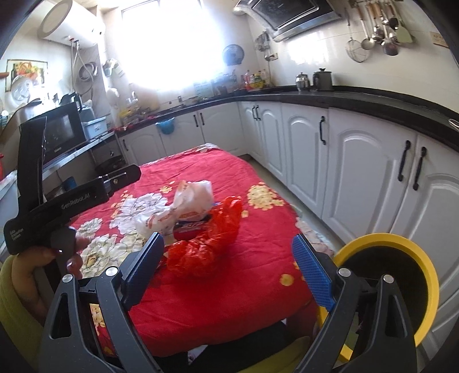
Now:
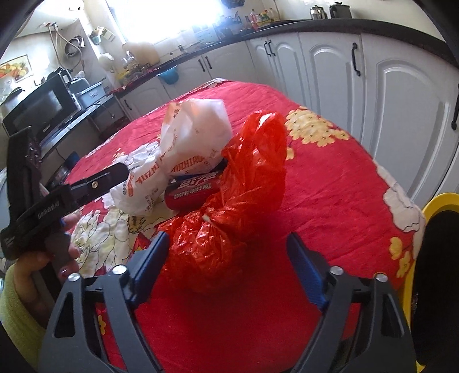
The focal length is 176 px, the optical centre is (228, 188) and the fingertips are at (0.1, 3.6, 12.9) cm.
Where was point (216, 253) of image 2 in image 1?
[208, 257]
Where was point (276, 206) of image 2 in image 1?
[233, 241]
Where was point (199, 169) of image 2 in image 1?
[194, 218]
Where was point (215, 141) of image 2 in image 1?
[204, 204]
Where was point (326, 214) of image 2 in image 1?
[259, 245]
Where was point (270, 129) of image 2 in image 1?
[236, 207]
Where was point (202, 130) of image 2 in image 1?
[198, 198]
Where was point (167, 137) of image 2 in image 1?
[179, 199]
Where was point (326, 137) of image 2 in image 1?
[268, 205]
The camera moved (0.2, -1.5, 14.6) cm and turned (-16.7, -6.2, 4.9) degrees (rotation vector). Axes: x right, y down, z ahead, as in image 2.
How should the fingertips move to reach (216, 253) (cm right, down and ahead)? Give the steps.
Same point in image 1: (208, 257)
Lens distortion: too large to triangulate
Estimated depth ≈ 9.7 cm
Right of the camera ≈ -0.7 cm
Down from the camera ≈ 3.8 cm
Offset = (right, down, depth) - fingertips = (-0.7, 3.8, 9.7) - (0.1, 3.6, 12.9) = (-0.8, 0.2, -3.2) cm
Between the fingers? maybe
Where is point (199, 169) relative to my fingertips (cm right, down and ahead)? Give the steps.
Same point in image 1: (194, 218)
Lens distortion: small
Without the rotation = (194, 218) rotated by (16.7, 6.2, -4.9) degrees = (214, 168)
Disparity in x = 214 - 199 = 15 px
Pixels from centre = 214 - 228 = -14 px
Depth = (focal length · move right - pixels from centre · move ahead) / disparity = (176 · 0.2 - (-14) · 14.6) / 15 = (35.2 - (-204.4)) / 15 = 239.6 / 15 = 16.0 cm
Right of the camera = (x - centre x) · depth / focal length = (199 - 228) · 16.0 / 176 = -2.6 cm
Down from the camera = (y - centre y) · depth / focal length = (169 - 188) · 16.0 / 176 = -1.7 cm
Offset = (right, down, depth) - fingertips = (-2.6, -1.7, 16.0) - (0.1, 3.6, 12.9) = (-2.7, -5.3, 3.1) cm
Between the fingers? no
